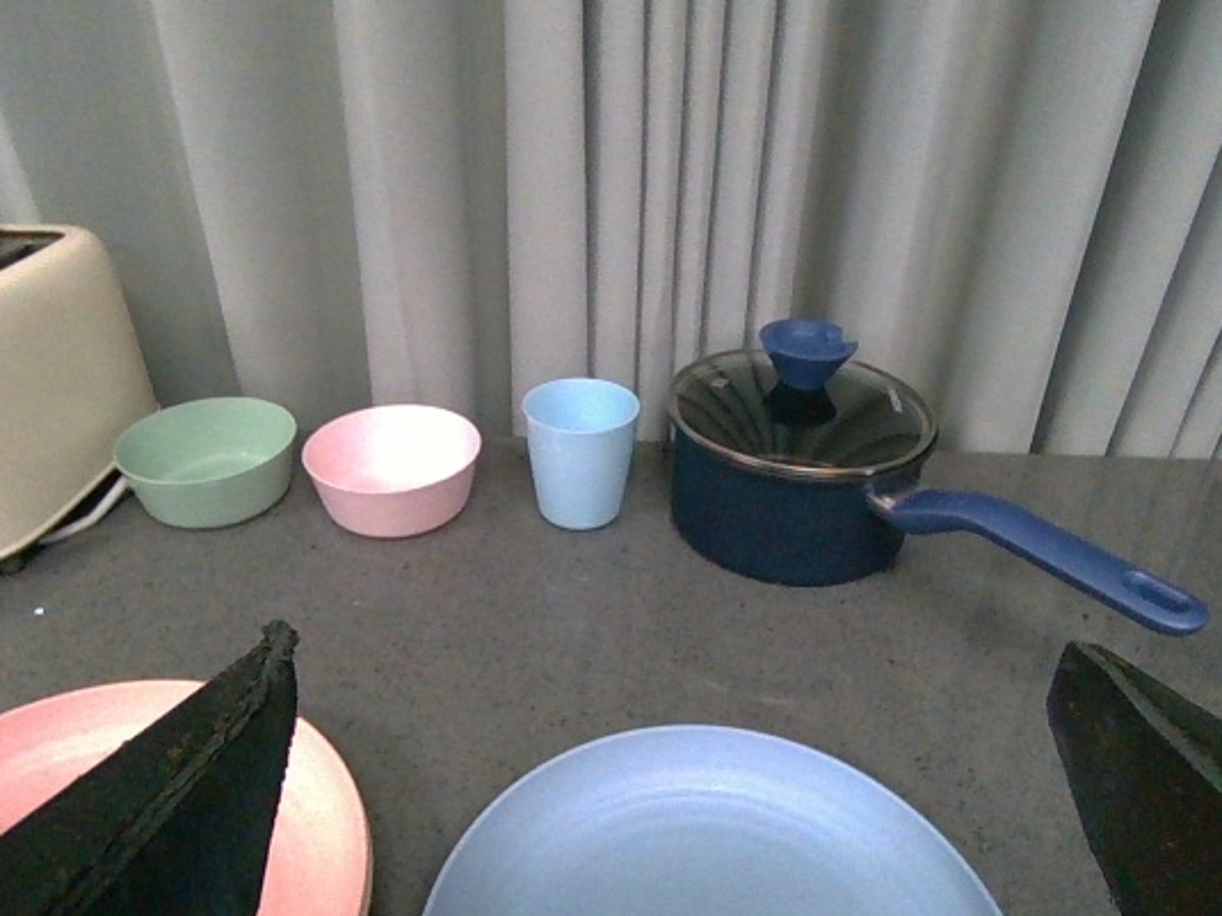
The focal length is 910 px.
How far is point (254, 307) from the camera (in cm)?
67.4
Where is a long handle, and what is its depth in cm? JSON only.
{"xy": [1131, 590], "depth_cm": 41.6}
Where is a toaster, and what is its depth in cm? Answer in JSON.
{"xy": [5, 382], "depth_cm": 53.5}
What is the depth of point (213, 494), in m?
0.579
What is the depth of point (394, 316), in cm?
66.3
